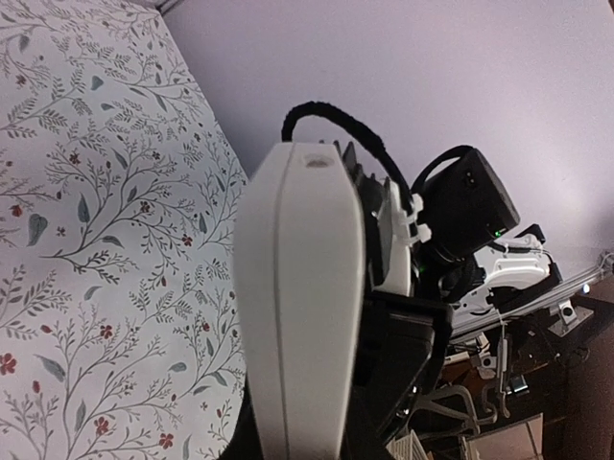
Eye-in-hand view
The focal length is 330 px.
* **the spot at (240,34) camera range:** 60 centimeters.
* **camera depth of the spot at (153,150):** 42 centimeters.
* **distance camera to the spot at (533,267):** 32 centimeters.
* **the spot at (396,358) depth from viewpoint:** 12 centimeters.
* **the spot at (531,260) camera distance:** 31 centimeters.
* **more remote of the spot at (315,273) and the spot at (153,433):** The spot at (153,433).
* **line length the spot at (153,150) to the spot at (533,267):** 51 centimeters.
